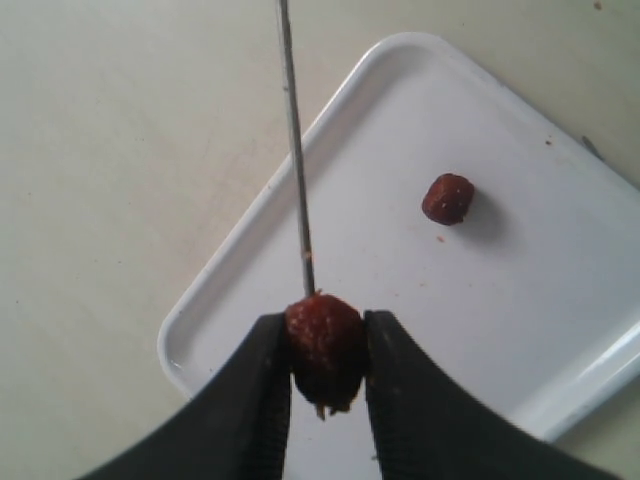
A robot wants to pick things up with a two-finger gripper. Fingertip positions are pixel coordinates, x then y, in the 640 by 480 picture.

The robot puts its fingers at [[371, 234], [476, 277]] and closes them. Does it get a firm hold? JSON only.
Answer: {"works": false, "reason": "misses"}

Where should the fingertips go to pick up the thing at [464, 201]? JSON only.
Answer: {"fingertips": [[421, 164], [481, 234]]}

